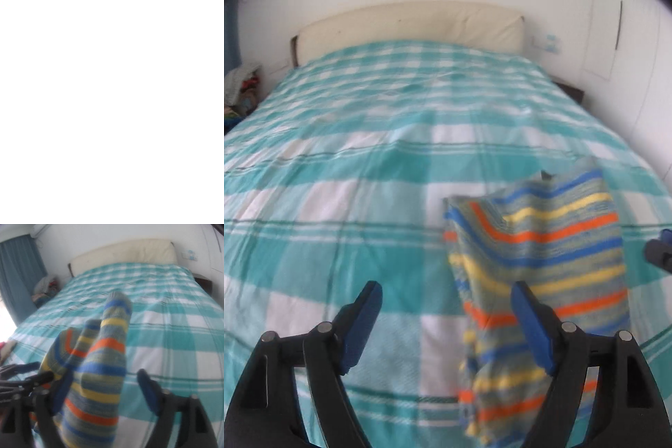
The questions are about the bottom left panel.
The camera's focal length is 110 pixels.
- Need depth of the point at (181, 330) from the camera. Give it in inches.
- ~10.2 inches
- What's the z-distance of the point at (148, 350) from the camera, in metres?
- ~0.240 metres
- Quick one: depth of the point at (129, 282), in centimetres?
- ~85.5 centimetres
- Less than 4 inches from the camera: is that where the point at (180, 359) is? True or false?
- false
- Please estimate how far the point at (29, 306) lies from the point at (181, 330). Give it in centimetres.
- ~218.3 centimetres
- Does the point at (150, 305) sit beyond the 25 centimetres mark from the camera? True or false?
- true
